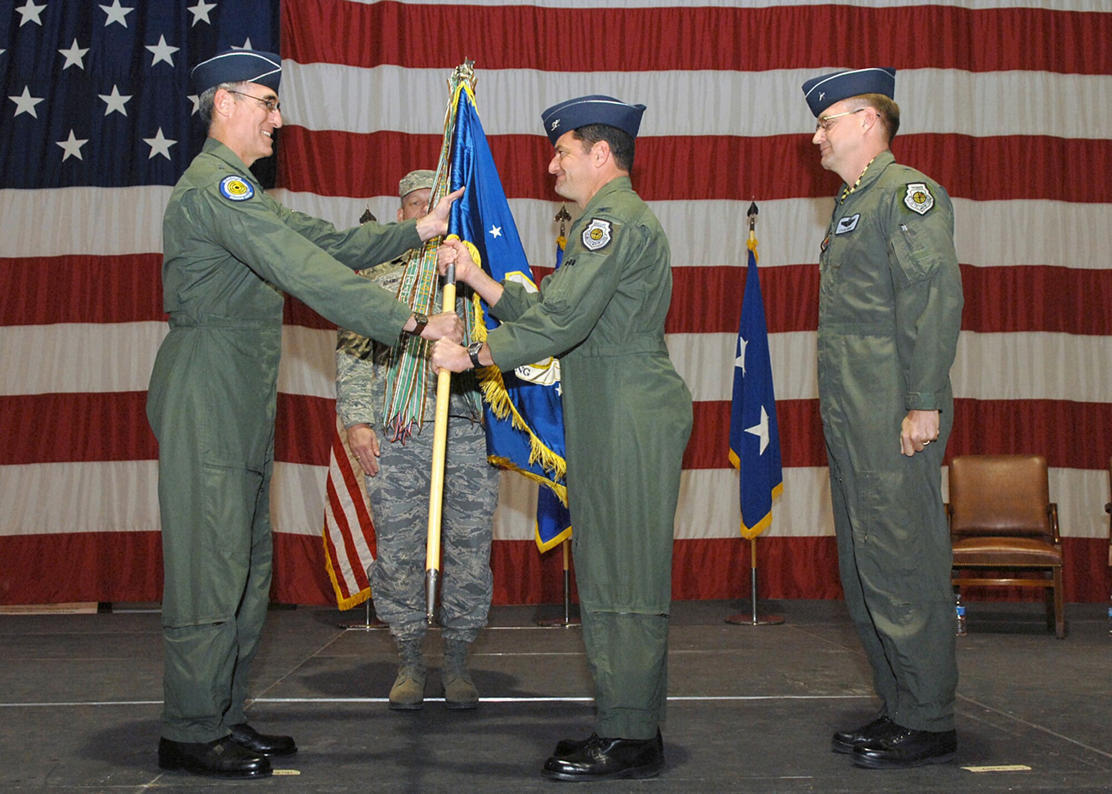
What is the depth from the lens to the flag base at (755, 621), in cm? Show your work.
Edges: (725, 620), (784, 620)
Actual size across the line of sight ≈ 29.9 cm
Size in pixels = 784 - 725 = 59 px
Focal length ≈ 1070 px
Depth = focal length × actual size / size in pixels = 1070 × 29.9 / 59 = 542.3 cm
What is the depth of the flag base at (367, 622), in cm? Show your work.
Edges: (338, 625), (388, 625)
Actual size across the line of sight ≈ 24.8 cm
Size in pixels = 388 - 338 = 50 px
Depth = focal length × actual size / size in pixels = 1070 × 24.8 / 50 = 530.7 cm
